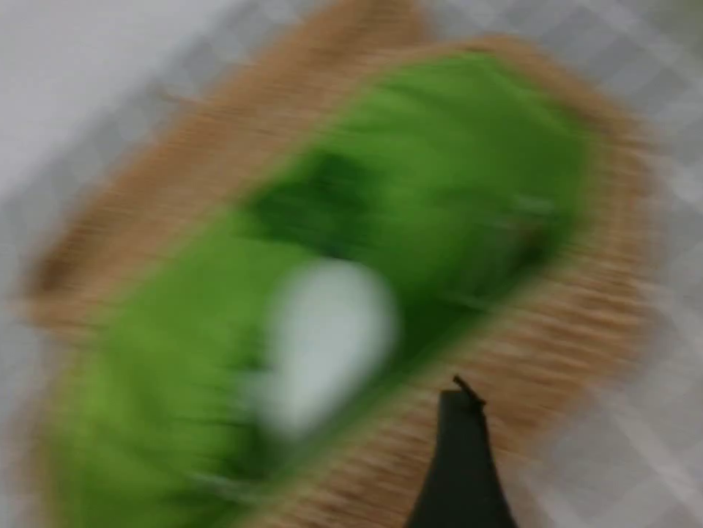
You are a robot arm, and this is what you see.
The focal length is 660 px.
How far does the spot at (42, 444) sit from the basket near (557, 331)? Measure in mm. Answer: The distance is about 232 millimeters.
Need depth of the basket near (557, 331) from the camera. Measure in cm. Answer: 23.4 centimeters from the camera.
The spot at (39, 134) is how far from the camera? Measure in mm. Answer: Looks like 567 millimeters.
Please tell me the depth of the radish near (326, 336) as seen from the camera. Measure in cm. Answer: I'd estimate 35.1 centimeters.
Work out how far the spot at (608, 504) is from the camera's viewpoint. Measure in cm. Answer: I'd estimate 30.0 centimeters.
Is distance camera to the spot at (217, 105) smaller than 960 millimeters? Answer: Yes.
